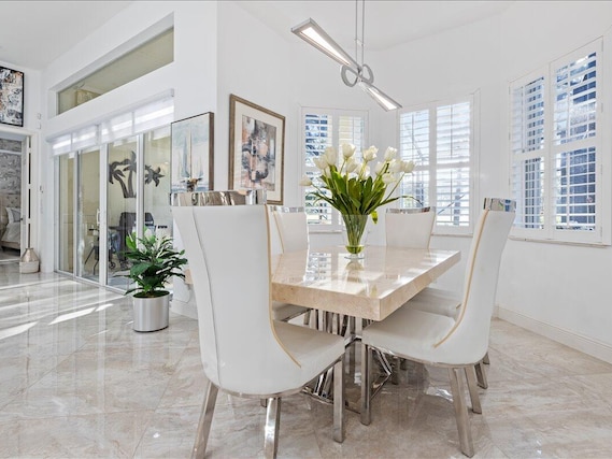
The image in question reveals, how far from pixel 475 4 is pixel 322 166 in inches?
114

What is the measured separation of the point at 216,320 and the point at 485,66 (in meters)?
3.83

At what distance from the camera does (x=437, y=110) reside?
12.5 feet

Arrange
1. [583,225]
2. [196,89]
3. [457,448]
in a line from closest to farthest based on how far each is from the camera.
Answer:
[457,448]
[583,225]
[196,89]

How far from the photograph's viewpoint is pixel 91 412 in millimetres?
1604

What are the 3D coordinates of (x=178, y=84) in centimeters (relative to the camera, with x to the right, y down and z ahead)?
(-131, -148, 330)

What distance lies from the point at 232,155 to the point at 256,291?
8.05ft

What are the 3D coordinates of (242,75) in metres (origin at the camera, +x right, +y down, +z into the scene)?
(-0.65, -1.58, 3.32)

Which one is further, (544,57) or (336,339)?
(544,57)

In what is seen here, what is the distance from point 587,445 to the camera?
141 centimetres

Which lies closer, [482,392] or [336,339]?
[336,339]

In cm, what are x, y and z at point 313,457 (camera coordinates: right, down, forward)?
(3, 91, 130)

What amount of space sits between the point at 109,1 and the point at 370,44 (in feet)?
10.1

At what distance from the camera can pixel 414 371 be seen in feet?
6.87

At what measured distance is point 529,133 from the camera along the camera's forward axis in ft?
9.89

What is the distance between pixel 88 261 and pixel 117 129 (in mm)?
1999

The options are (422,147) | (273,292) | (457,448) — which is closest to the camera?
(273,292)

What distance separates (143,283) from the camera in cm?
272

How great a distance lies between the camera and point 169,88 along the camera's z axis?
3.37m

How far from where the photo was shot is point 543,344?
8.51 feet

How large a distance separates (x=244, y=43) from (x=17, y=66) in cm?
458

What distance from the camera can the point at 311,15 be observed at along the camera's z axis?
11.5 ft
